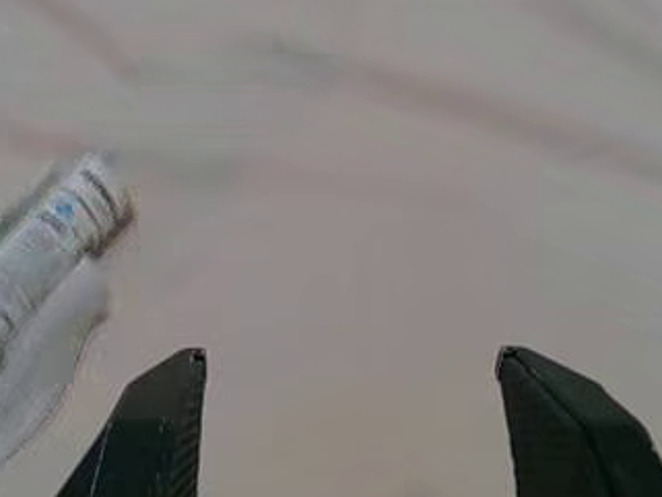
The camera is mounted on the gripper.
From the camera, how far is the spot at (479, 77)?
approx. 29.1 centimeters
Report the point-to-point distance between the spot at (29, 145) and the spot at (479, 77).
approx. 15.3 centimeters
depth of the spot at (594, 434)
approx. 8.5 centimeters
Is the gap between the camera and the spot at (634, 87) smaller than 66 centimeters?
yes
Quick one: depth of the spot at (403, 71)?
approx. 29.4 centimeters
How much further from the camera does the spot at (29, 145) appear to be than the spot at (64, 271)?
approx. 5.1 centimeters
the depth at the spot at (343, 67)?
approx. 29.7 centimeters
